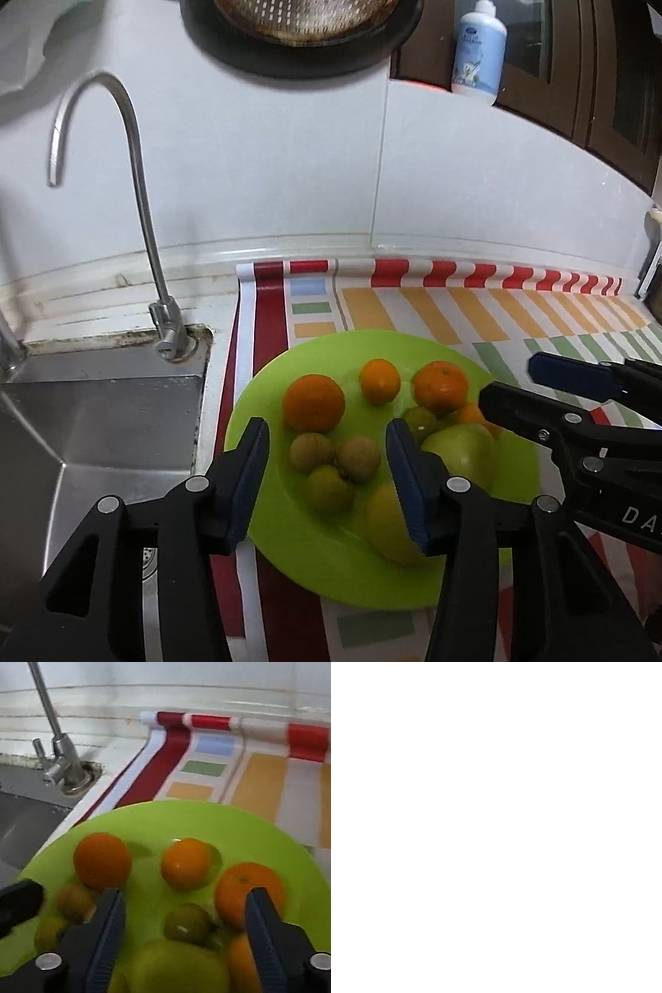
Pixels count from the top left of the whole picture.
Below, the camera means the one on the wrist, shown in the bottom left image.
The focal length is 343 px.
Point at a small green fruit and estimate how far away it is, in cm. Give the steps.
Pixel: (186, 923)
Edge pixels: (165, 918), (212, 928)
Span in the image = sqrt((212 - 165)^2 + (928 - 918)^2) = 48 px
Physical span: about 2.7 cm
Distance from the camera = focal length * physical span / span in the image = 343 * 2.7 / 48 = 19.3 cm
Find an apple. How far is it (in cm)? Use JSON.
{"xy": [179, 983], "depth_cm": 13.6}
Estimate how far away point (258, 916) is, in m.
0.100
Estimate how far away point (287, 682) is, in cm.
30.0
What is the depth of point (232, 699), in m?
0.333
